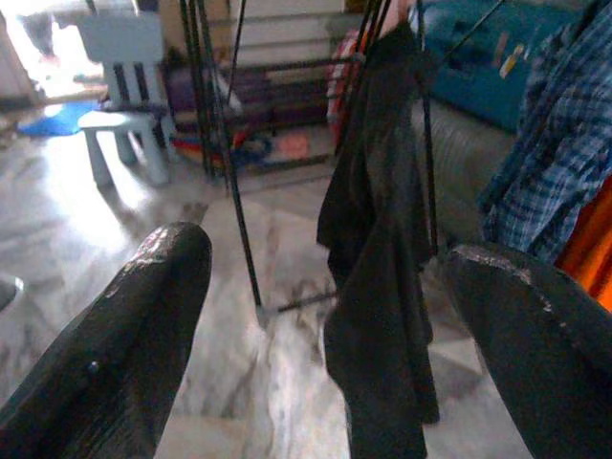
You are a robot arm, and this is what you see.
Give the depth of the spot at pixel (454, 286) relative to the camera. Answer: I'd estimate 9.9 cm.
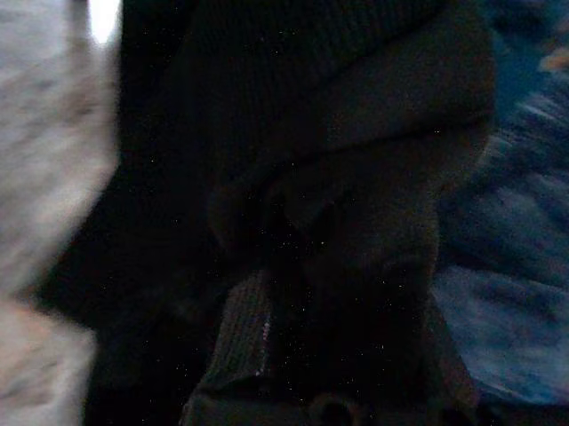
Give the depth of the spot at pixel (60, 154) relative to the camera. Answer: I'd estimate 83.5 cm.
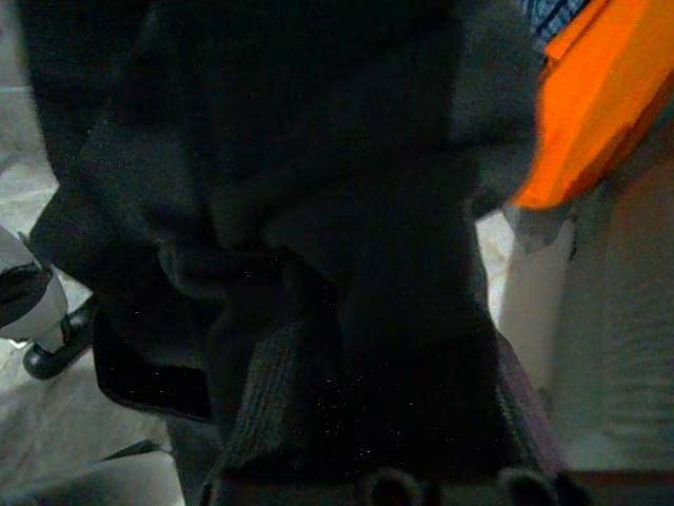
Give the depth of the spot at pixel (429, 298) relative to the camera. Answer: I'd estimate 6.2 cm.
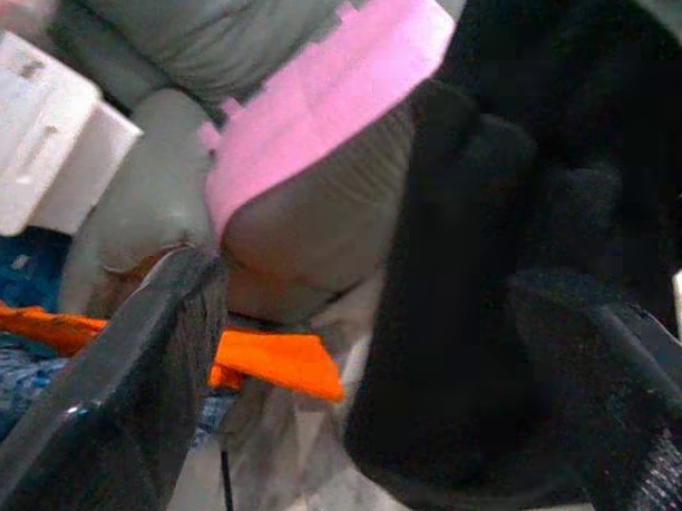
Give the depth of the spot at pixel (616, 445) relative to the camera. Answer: I'd estimate 6.9 cm.
